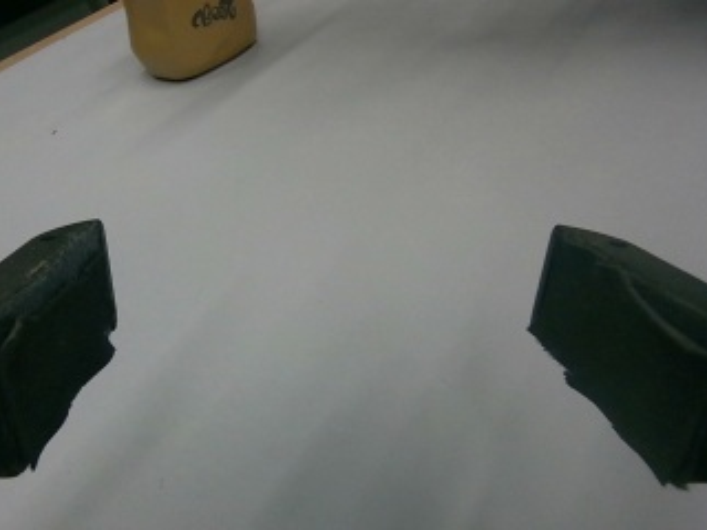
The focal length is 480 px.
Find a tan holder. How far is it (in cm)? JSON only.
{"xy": [188, 36], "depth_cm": 28.5}
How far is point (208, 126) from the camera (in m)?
0.262
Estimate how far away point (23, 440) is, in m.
0.071
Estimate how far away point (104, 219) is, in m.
0.220
